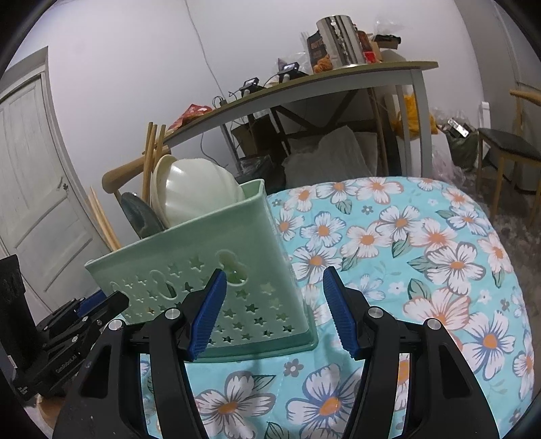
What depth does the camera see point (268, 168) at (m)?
1.089m

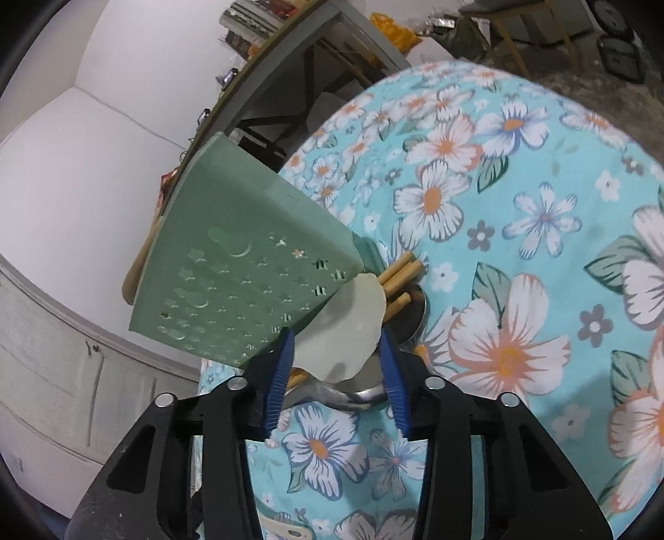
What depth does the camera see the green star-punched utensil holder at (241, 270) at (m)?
0.144m

